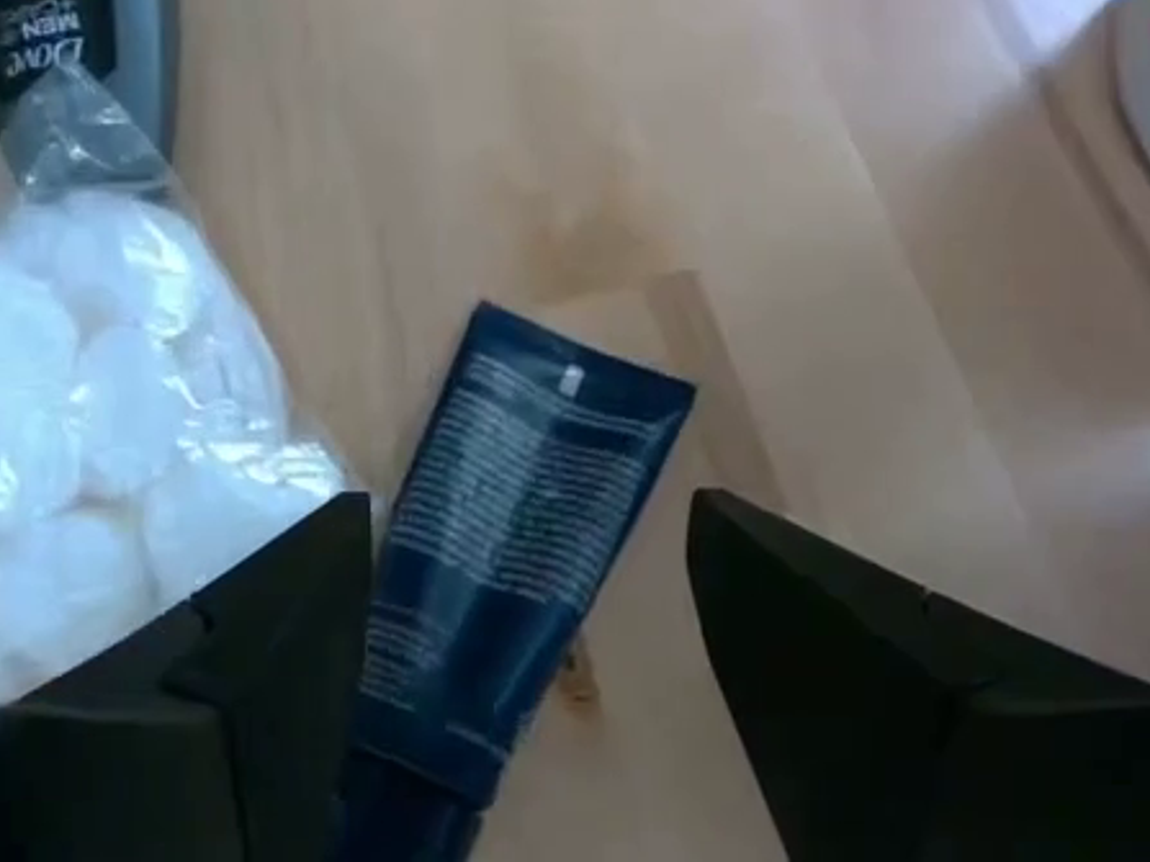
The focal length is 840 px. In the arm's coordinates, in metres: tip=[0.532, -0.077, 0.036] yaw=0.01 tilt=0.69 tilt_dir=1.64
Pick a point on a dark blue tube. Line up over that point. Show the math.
Dark blue tube: at (515, 541)
Going straight down, the gripper lands at: (541, 566)
Gap right in the image ≈ -0.004 m
Gap up in the image ≈ 0.003 m
Image right, in the arm's axes = (cos(yaw), sin(yaw)) = (cos(0.01), sin(0.01)) = (1.000, 0.010)
Image up, in the arm's axes = (-sin(yaw), cos(yaw)) = (-0.010, 1.000)
Move = gap right × image right + gap up × image up = -0.004 × (1.000, 0.010) + 0.003 × (-0.010, 1.000) = (-0.004, 0.003) m
New position = tip + move = (0.532, -0.077) + (-0.004, 0.003) = (0.528, -0.074) m
Length of the move = √((-0.004)² + 0.003²) = 0.005 m
Lined up before the move (within 0.02 m)? 0.005 < 0.02, so yes
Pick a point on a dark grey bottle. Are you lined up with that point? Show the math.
Dark grey bottle: at (65, 29)
Going straight down, the gripper lands at: (541, 566)
Gap right in the image ≈ -0.084 m
Gap up in the image ≈ 0.093 m
Image right, in the arm's axes = (cos(yaw), sin(yaw)) = (cos(0.01), sin(0.01)) = (1.000, 0.010)
Image up, in the arm's axes = (-sin(yaw), cos(yaw)) = (-0.010, 1.000)
Move = gap right × image right + gap up × image up = -0.084 × (1.000, 0.010) + 0.093 × (-0.010, 1.000) = (-0.085, 0.092) m
New position = tip + move = (0.532, -0.077) + (-0.085, 0.092) = (0.447, 0.015) m
Length of the move = √((-0.085)² + 0.092²) = 0.125 m
Lined up (within 0.02 m)? 0.125 ≥ 0.02, so no
